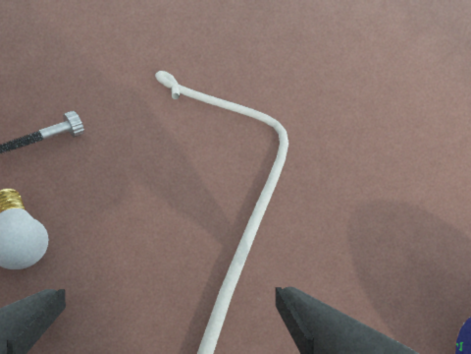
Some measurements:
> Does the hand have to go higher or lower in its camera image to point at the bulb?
Up.
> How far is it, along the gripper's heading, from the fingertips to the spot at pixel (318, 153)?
About 3.6in.
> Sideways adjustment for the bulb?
Left 2.3in.
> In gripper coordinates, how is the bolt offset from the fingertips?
Left 2.5in; up 2.8in; forward 2.4in.
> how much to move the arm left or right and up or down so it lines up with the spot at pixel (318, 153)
Right 3.6in; up 2.2in.
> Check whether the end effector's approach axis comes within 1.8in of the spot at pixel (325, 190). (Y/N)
N.
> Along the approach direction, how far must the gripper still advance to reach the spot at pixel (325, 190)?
About 2.7in.
